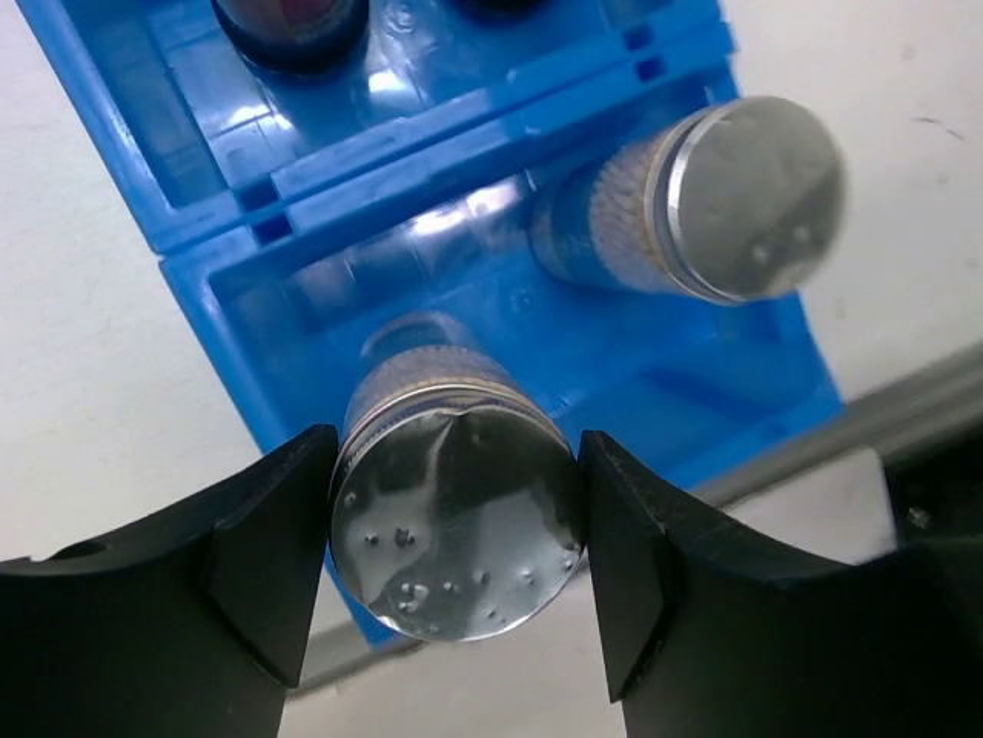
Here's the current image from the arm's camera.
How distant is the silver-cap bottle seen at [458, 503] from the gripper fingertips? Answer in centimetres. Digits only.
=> 2.7
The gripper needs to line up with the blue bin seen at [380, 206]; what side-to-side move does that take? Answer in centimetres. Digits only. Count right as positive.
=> -2.8
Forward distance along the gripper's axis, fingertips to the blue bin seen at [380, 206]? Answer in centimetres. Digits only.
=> 8.4
